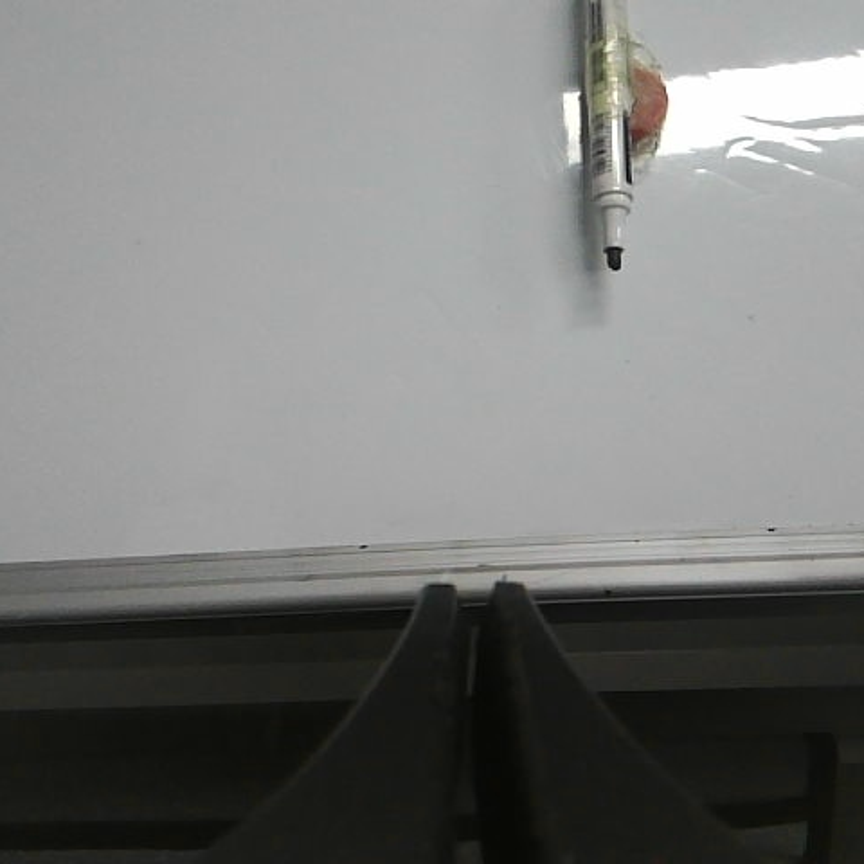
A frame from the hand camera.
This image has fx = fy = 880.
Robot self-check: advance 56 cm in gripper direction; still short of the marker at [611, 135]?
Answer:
no
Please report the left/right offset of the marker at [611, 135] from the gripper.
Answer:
Just about 5.2 cm to the right.
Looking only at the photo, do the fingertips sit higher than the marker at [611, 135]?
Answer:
No.
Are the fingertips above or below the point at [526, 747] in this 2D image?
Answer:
The fingertips appear above the point at [526, 747] in the 2D image.
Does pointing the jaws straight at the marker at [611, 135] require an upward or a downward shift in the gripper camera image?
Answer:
Up, in its own frame.
